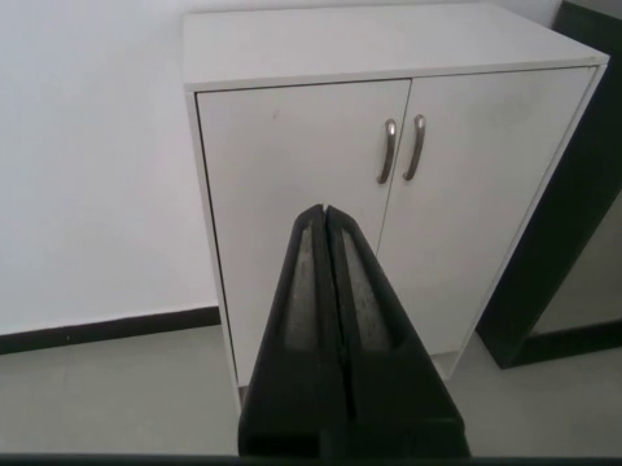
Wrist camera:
1. Could you estimate how far point (255, 150) is from the camera? (in cm) Round it. Tell me briefly.
Somewhere near 52 centimetres.
2. Where along the depth axis is point (604, 20), counting from the camera? (in cm) Round it. Tell me briefly.
Close to 74 centimetres.
3. From where this photo was taken, how far away is point (434, 302)? (in cm) Round it. Tell me briefly.
85 centimetres.
4. Length of the straight line joining point (473, 365) and point (604, 20)? (in cm) Round it. Tell me briefly.
roughly 83 centimetres
5. farther from camera: point (20, 122) or point (473, 365)? Tell me briefly.
point (473, 365)
6. I'd like the distance from the camera to point (386, 56). (in cm) Round it. Tell me briefly.
That's 53 centimetres.
